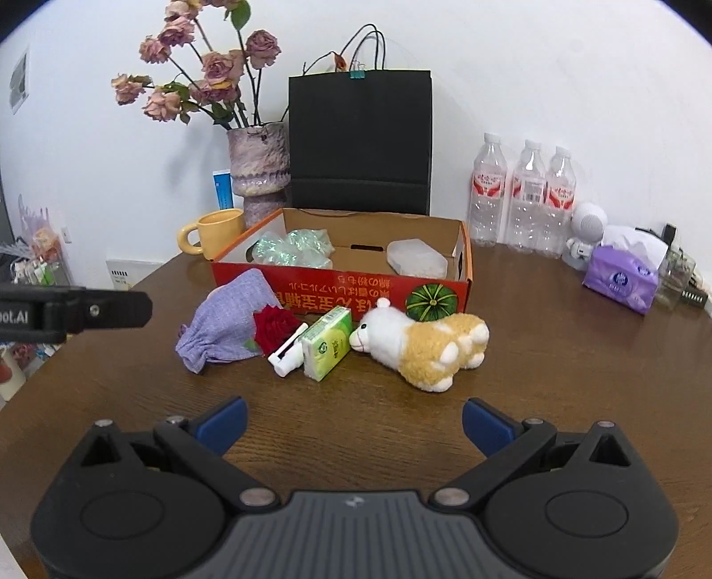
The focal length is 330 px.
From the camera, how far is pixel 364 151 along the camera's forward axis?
51.2cm

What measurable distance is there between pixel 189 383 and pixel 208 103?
0.566 m

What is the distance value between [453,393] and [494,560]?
0.283m

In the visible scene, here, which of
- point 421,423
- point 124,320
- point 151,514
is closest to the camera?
point 151,514

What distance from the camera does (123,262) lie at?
1055 millimetres

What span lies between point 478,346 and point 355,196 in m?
0.374

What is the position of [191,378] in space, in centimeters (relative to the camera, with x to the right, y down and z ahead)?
(-18.1, 6.2, 33.0)

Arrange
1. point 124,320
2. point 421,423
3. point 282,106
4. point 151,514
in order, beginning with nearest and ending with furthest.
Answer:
point 151,514, point 124,320, point 421,423, point 282,106

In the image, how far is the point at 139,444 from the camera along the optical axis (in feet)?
0.235

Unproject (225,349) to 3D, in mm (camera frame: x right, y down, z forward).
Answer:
(-144, 31, 346)

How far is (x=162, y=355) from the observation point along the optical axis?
1.187 feet

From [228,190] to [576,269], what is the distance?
2.479 ft

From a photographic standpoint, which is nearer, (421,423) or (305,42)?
(421,423)

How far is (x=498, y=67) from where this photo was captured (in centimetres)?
44.1

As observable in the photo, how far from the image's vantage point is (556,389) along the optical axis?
302 millimetres

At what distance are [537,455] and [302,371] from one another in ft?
0.943

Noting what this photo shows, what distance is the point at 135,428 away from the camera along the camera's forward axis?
0.878ft

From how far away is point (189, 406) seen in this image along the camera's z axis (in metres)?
0.297

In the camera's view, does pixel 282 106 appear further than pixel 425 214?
Yes

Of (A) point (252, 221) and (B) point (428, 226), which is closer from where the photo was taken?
(B) point (428, 226)

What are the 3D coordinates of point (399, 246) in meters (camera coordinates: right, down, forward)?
(0.067, -0.115, 0.499)

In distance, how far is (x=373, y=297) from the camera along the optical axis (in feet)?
1.244

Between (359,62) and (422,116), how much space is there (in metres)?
0.219
